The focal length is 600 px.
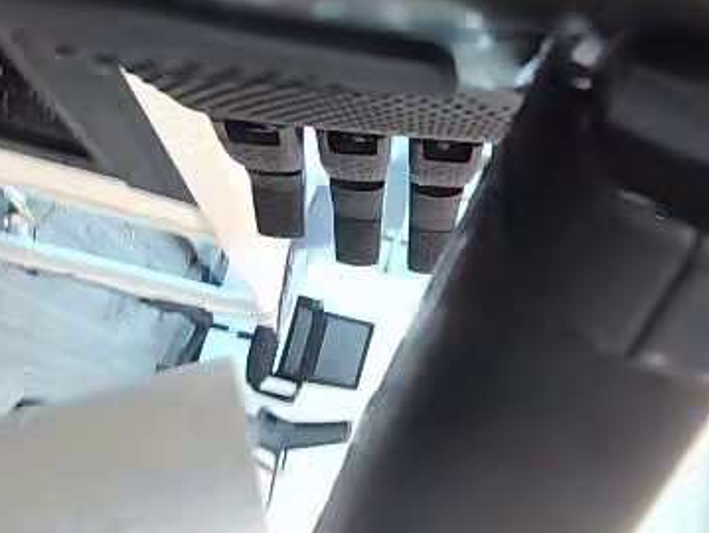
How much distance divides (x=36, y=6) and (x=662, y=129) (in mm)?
53

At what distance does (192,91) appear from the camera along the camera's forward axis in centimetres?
8.2

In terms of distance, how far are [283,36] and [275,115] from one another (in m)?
0.043

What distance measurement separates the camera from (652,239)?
0.152 feet

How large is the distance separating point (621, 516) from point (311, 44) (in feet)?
0.187

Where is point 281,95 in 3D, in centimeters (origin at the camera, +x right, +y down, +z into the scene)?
(-0.9, -2.3, 8.4)

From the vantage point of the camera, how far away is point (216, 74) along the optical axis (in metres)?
0.064

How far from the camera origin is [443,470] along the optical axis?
0.063 meters

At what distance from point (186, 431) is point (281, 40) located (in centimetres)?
18.4

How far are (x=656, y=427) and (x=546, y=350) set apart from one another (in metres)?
0.014

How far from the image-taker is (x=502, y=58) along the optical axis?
0.055 m

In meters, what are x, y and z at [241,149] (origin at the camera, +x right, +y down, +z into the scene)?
(-0.024, -0.026, 0.138)

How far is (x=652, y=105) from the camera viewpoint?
4.6 cm

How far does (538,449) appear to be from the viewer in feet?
0.190

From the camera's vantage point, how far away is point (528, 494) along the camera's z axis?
60 mm

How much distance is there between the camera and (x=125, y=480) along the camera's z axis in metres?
0.212

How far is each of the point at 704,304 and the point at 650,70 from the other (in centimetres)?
2.1

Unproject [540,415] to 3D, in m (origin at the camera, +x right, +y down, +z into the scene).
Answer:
(0.018, 0.015, 0.056)
